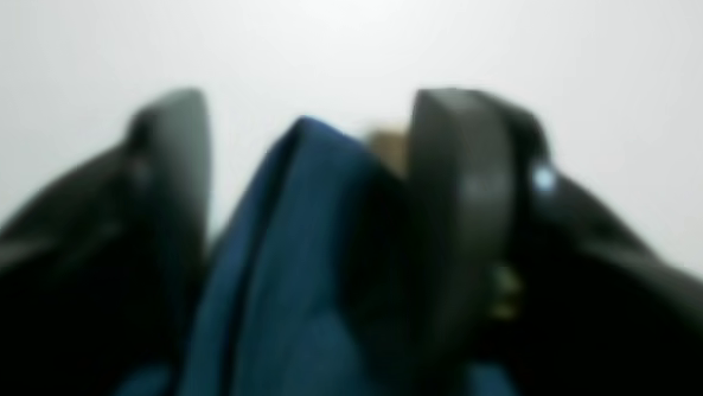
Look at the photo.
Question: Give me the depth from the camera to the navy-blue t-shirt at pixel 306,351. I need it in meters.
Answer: Somewhere near 0.114 meters.

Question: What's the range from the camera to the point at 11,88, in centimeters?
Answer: 11.8 centimeters or so.

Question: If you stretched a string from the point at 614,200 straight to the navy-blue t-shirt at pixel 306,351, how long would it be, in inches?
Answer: They're about 3.0 inches apart.

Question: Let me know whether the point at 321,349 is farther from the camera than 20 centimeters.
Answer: No

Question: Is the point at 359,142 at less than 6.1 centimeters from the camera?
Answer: No

